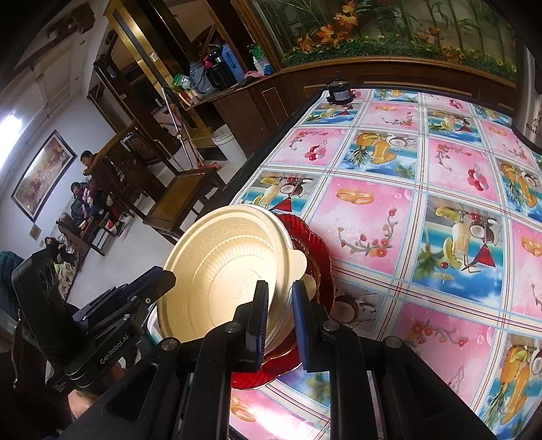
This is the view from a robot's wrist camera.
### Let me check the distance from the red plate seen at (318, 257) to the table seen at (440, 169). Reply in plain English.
Roughly 0.248 meters.

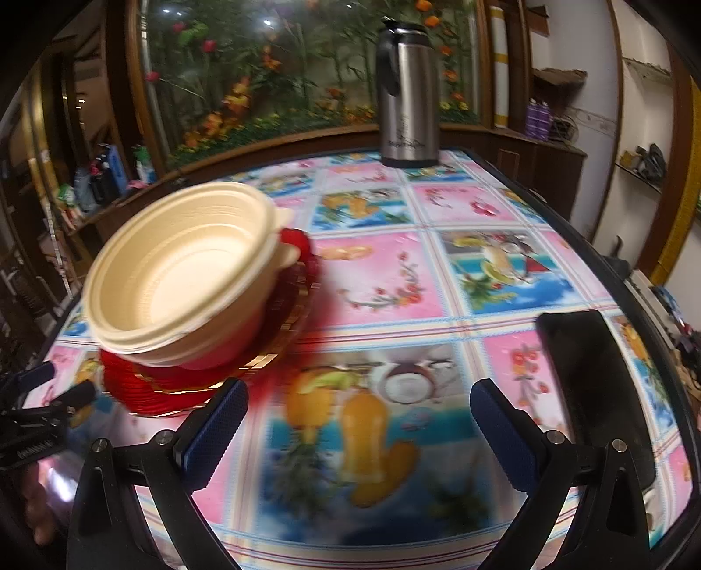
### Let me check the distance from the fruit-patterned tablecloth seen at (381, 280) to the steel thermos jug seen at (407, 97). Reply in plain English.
Roughly 0.377 meters.

